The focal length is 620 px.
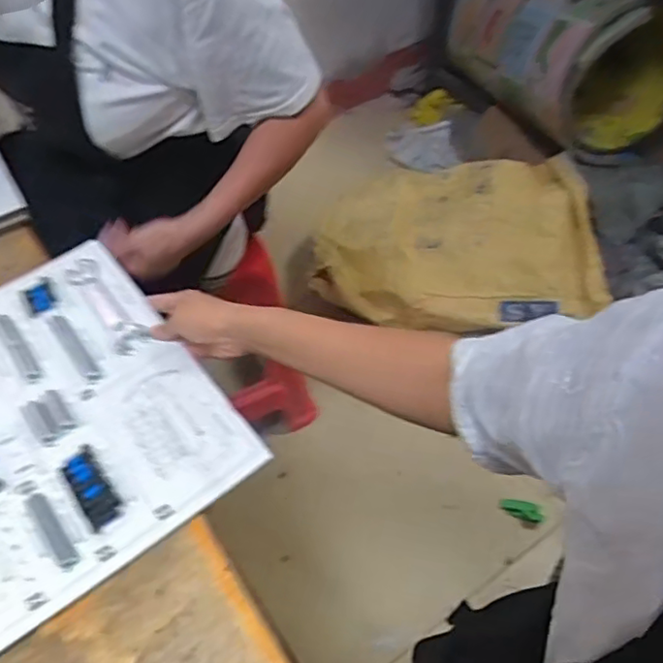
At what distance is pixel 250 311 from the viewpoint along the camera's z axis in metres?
0.595

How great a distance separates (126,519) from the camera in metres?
0.529

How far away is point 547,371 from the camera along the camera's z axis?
369mm

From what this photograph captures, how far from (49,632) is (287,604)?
0.765 meters

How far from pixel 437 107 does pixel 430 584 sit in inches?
64.25

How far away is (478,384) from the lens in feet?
1.559

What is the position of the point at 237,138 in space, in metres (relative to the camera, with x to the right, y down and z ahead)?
(-0.116, -0.240, 0.765)

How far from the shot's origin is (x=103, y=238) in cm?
81.9

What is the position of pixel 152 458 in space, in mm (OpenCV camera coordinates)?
(-164, 117, 566)

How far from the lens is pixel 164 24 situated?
639 mm

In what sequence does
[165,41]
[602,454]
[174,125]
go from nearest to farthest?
[602,454]
[165,41]
[174,125]

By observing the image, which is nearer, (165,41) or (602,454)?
(602,454)

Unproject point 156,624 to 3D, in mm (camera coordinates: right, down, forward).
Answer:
(-137, 230, 483)

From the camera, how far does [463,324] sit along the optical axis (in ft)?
5.017

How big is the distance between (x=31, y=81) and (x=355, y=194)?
3.476 feet

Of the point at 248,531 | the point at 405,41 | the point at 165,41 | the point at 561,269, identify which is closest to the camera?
the point at 165,41

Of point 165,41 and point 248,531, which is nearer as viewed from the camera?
point 165,41

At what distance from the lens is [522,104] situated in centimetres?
175.4

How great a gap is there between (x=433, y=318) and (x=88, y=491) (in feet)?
3.677

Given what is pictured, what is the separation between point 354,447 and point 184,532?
0.865 m

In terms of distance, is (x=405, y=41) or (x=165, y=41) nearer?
(x=165, y=41)

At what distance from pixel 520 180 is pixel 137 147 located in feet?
3.580

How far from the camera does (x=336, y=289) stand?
1.546 metres
